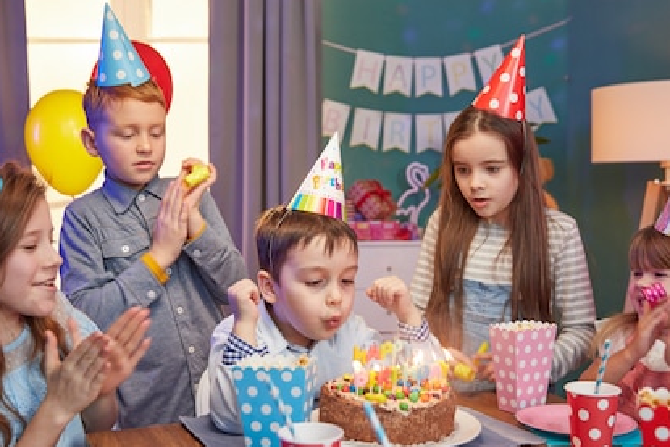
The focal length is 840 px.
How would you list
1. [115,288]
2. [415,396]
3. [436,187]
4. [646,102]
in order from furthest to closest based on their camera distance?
1. [436,187]
2. [646,102]
3. [115,288]
4. [415,396]

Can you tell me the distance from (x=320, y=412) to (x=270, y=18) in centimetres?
312

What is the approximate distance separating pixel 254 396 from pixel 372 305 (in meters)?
2.78

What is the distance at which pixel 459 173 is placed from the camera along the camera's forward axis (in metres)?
2.20

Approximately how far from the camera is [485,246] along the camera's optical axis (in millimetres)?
2219

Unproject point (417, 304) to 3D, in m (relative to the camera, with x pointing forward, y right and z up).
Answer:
(2.30, 0.22, -0.22)

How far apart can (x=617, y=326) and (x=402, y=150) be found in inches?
112

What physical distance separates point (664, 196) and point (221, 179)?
2123 millimetres

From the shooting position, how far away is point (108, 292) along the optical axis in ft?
6.83

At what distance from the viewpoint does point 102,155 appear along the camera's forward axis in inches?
86.2

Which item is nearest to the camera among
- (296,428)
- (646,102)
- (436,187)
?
(296,428)

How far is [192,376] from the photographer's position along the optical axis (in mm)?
2242

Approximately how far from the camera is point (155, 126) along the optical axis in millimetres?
2165

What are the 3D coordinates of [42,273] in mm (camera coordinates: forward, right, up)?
(1563, -547, -94)

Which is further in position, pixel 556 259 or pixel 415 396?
pixel 556 259

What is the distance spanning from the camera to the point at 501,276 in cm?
215

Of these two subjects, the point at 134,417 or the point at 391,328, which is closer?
the point at 134,417

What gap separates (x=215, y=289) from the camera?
2.31 m

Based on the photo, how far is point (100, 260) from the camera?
7.14 feet

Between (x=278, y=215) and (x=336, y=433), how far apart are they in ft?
2.52

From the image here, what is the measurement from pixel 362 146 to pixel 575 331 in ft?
9.18

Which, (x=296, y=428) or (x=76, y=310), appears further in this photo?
(x=76, y=310)

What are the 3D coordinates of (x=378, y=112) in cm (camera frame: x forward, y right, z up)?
(475, 24, 62)
